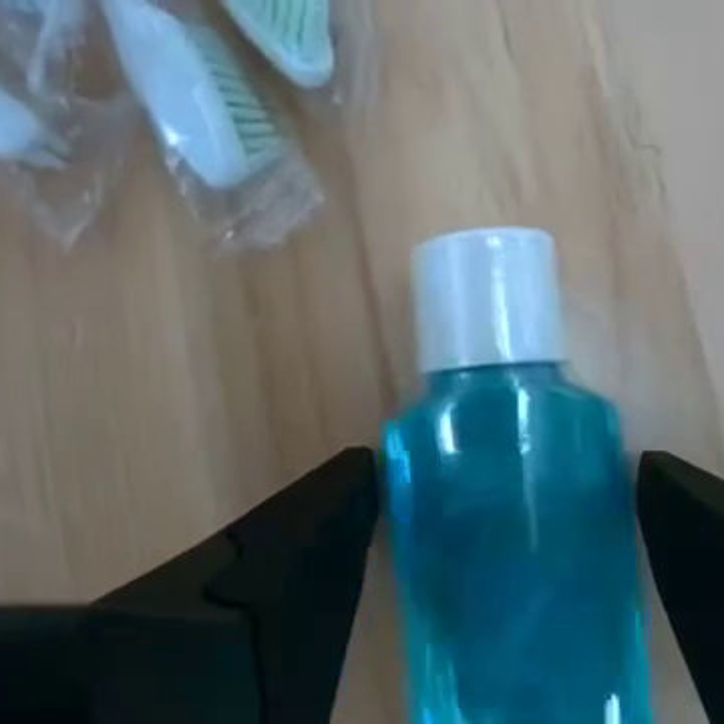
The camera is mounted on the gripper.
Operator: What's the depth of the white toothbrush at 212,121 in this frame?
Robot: 3.7 inches
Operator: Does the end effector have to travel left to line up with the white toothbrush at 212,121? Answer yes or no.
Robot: yes
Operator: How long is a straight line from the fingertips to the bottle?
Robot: 0.7 inches
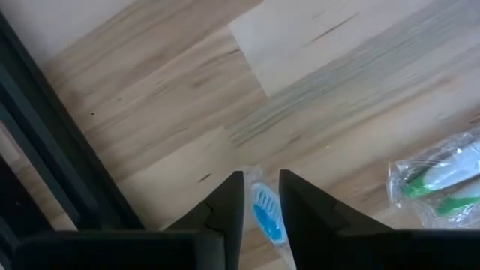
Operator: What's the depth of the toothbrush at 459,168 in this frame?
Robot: 4.8 inches
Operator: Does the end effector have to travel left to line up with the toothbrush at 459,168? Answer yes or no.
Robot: no
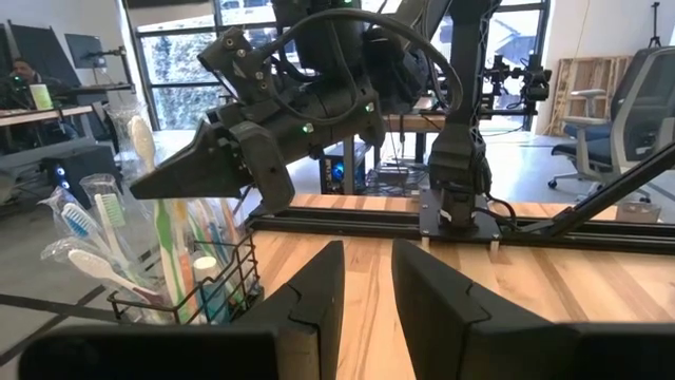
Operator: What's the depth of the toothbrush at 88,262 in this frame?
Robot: 10.1 inches
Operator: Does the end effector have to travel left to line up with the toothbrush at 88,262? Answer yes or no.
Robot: yes
